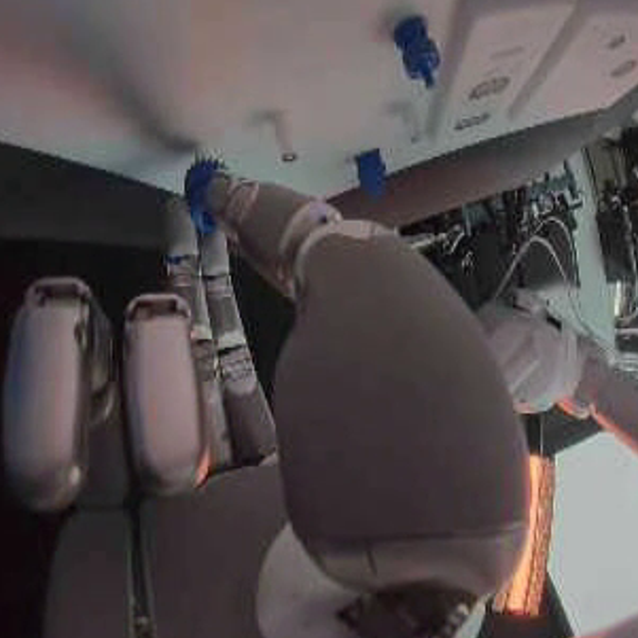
- the spot at pixel x=176, y=39 depth from viewpoint (mm): 62
- depth to the spot at pixel x=58, y=225 (mm): 134
- the spot at pixel x=363, y=3 camera range (mm): 72
- measured depth of the spot at pixel x=340, y=153 (mm): 184
- the spot at pixel x=454, y=68 rearward offset from the spot at pixel x=282, y=20 (mm): 37
